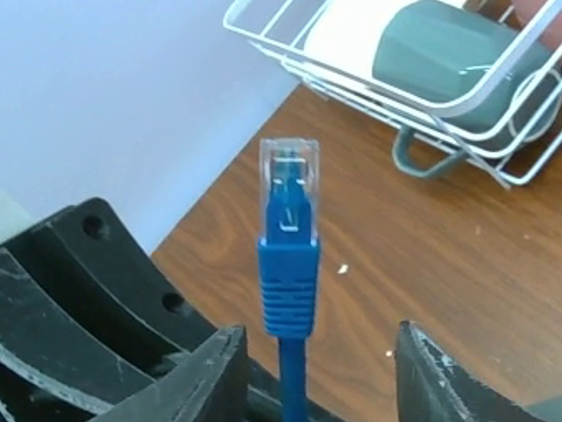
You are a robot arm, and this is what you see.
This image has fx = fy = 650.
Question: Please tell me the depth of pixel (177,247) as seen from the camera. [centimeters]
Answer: 64.9 centimeters

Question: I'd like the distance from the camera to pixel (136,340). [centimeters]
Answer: 18.0 centimeters

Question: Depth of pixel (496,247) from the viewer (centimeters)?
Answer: 41.9 centimeters

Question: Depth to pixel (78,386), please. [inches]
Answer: 6.2 inches

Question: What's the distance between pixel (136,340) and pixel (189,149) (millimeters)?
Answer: 500 millimeters

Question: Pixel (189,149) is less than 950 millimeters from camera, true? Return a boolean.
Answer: true

